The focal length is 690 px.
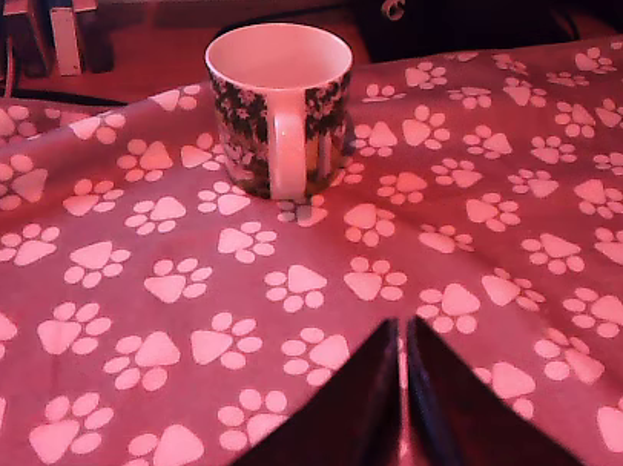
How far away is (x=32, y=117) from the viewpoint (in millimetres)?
440

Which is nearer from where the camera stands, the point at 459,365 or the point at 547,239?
the point at 459,365

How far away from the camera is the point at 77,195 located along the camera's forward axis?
1.358 feet

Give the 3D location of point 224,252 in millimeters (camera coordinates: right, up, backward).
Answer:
(-46, -10, -379)

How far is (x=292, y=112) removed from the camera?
36.3cm

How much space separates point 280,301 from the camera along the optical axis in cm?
35.2

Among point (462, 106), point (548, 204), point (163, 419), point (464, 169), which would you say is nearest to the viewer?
point (163, 419)

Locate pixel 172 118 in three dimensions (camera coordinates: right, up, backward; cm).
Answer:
(-8.7, 7.2, -44.1)

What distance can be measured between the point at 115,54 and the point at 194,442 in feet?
1.177

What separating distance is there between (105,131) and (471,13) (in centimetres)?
34.4

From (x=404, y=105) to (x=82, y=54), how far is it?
239 mm

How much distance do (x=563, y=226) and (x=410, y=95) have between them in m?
0.149

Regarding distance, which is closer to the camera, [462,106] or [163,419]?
[163,419]

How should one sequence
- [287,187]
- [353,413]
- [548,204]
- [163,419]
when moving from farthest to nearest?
[548,204] → [287,187] → [163,419] → [353,413]

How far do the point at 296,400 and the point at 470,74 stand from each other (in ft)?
0.959

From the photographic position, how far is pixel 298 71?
1.406 feet

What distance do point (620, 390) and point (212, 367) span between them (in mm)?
183

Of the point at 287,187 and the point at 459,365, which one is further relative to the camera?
the point at 287,187

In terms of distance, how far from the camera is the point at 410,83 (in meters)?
0.498

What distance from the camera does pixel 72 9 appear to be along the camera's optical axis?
49.4 centimetres

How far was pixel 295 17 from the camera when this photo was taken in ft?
2.003

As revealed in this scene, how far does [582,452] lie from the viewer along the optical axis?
0.287 metres

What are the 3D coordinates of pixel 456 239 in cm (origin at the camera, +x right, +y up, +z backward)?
(8.2, -0.4, -38.6)
